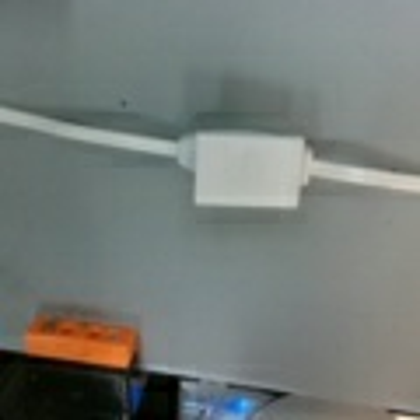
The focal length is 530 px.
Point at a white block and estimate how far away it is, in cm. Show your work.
Position in the image: (239, 169)
Endpoints: (197, 171), (302, 171)
Size in the image = 302 - 197 = 105 px
Actual size ≈ 4.3 cm
Depth = focal length · actual size / size in the image = 530 · 4.3 / 105 = 21.7 cm
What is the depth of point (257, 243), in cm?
25.8
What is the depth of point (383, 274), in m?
0.255
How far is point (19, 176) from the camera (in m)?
0.264
